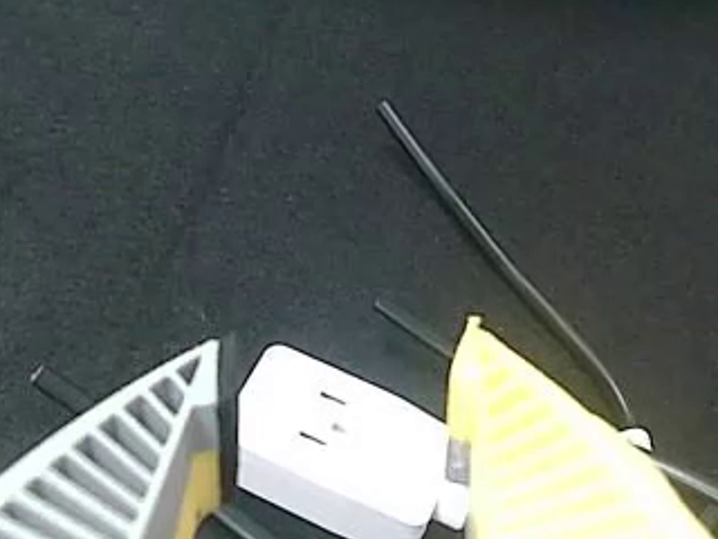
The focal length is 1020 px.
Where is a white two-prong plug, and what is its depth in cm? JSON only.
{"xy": [337, 450], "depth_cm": 22.4}
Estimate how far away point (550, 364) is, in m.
0.271
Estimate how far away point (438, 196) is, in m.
0.311
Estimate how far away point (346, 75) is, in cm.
34.6
